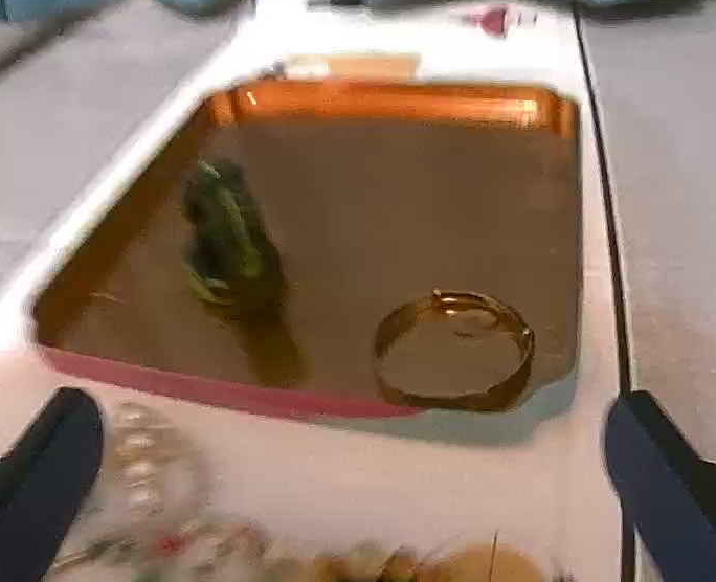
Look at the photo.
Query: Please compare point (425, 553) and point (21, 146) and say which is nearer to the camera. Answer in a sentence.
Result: Point (425, 553) and point (21, 146) differ in depth, and the closer of them is point (425, 553).
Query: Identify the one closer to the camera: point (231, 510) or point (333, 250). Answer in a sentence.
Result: Comparing point (231, 510) and point (333, 250), the smaller distance from the camera belongs to point (231, 510).
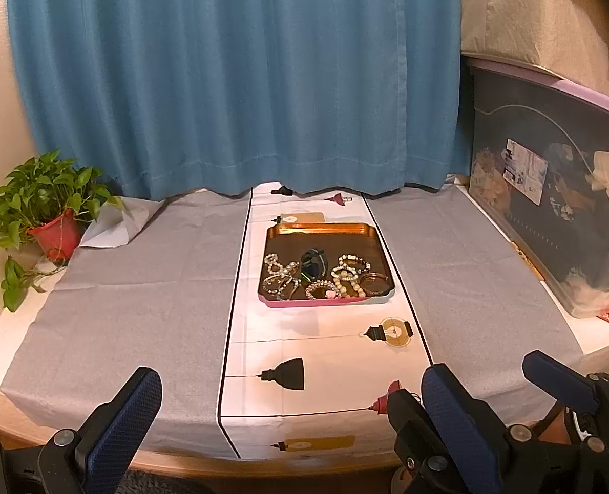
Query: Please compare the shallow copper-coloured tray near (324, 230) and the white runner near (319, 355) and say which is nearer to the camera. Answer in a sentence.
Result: The shallow copper-coloured tray near (324, 230) and the white runner near (319, 355) differ in depth, and the closer of them is the white runner.
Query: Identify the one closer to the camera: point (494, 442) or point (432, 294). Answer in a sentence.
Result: Comparing point (494, 442) and point (432, 294), the smaller distance from the camera belongs to point (494, 442).
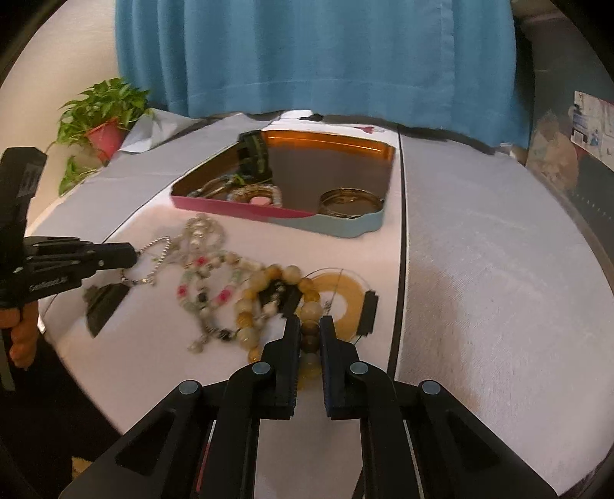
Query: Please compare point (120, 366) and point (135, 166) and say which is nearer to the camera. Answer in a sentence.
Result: Point (120, 366) and point (135, 166) differ in depth, and the closer of them is point (120, 366).
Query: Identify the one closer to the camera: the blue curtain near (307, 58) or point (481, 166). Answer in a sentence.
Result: Comparing the blue curtain near (307, 58) and point (481, 166), the smaller distance from the camera belongs to point (481, 166).
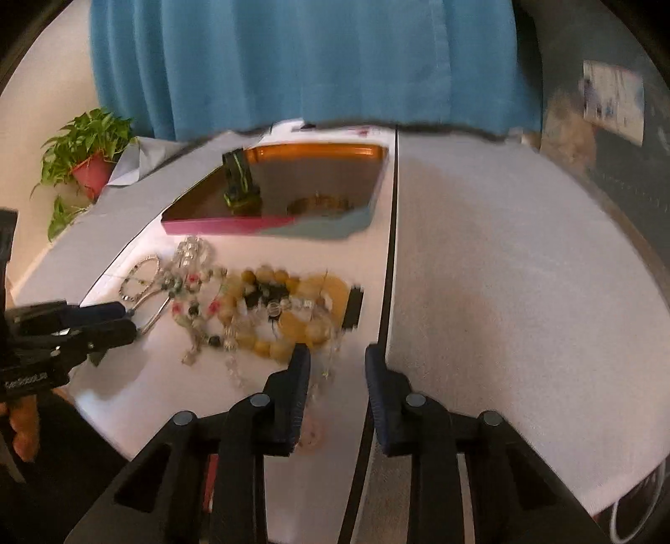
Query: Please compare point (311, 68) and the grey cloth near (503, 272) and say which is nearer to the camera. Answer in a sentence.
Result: Point (311, 68) and the grey cloth near (503, 272) differ in depth, and the closer of them is the grey cloth near (503, 272).
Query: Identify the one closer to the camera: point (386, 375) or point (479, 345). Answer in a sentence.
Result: Comparing point (386, 375) and point (479, 345), the smaller distance from the camera belongs to point (386, 375).
